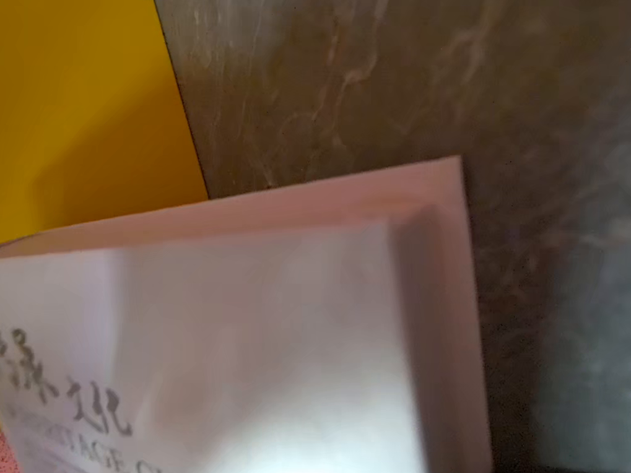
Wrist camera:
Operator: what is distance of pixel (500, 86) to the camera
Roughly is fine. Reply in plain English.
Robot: Looking through the camera, pixel (500, 86) is about 3 inches away.
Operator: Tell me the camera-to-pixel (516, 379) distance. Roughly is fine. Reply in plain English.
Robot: Pixel (516, 379) sits 3 inches from the camera.
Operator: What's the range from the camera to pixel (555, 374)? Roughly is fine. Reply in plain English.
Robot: In camera coordinates, pixel (555, 374) has a depth of 3 inches.
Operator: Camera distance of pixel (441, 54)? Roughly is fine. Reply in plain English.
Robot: Along the camera's viewing axis, pixel (441, 54) is 3 inches out.
